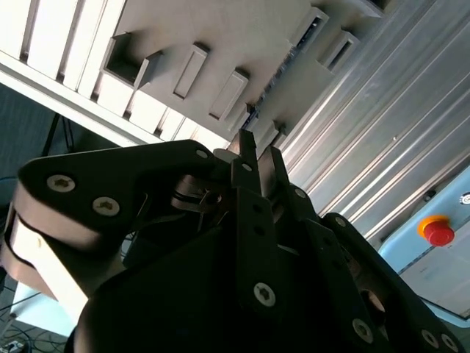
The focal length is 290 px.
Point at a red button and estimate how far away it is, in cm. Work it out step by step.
Pixel: (439, 234)
Endpoints: (430, 223), (447, 244)
Span in pixels = sqrt((447 - 430)^2 + (244 - 223)^2) = 27 px
Actual span: about 3.0 cm
Distance from the camera = focal length * actual span / span in pixels = 290 * 3.0 / 27 = 32.2 cm
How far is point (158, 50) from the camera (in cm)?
29.4
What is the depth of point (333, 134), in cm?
33.7
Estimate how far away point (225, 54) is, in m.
0.291
